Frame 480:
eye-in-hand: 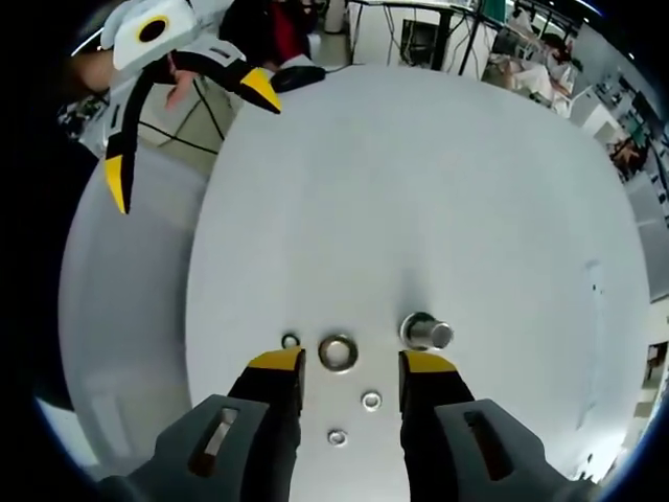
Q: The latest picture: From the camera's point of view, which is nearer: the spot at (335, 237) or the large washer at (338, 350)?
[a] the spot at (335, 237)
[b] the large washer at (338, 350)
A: b
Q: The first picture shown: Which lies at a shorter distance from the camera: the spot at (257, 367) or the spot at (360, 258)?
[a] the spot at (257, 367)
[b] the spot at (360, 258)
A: a
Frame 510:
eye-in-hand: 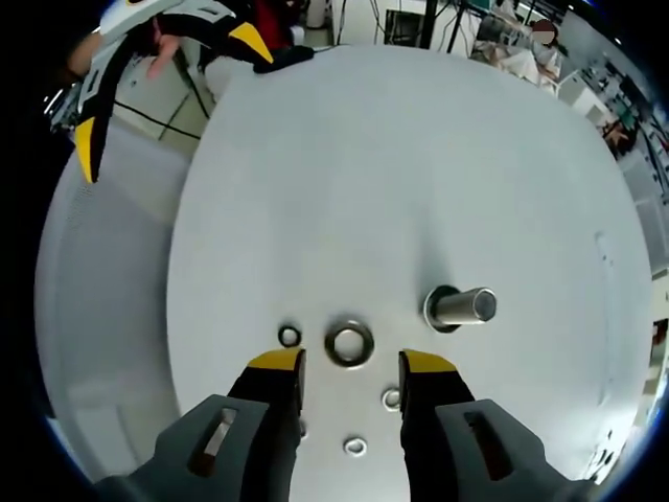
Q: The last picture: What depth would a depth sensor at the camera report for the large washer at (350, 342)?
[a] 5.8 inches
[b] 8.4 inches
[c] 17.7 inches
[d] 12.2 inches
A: a
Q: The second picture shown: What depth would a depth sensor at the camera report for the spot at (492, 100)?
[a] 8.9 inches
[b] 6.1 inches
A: a
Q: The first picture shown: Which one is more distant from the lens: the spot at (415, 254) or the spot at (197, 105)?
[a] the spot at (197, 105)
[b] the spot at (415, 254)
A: a
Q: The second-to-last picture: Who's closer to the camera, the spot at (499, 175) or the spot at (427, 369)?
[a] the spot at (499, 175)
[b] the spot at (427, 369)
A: b
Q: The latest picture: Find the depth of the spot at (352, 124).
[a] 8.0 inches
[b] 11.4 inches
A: a
